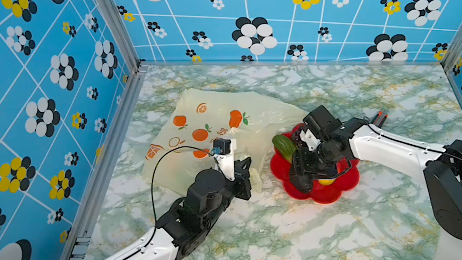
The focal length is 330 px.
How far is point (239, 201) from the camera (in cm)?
90.2
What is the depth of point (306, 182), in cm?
88.4
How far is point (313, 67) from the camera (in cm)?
122.5
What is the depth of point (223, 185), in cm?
62.6
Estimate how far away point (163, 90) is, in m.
1.153
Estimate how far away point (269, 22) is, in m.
1.141
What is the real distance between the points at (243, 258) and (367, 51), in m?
0.827
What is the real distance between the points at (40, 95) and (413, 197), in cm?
99.0
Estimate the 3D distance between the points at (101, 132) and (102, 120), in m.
0.040
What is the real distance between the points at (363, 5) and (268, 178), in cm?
63.9
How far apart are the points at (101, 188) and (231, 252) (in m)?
0.430
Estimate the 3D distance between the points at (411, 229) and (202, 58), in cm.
88.5
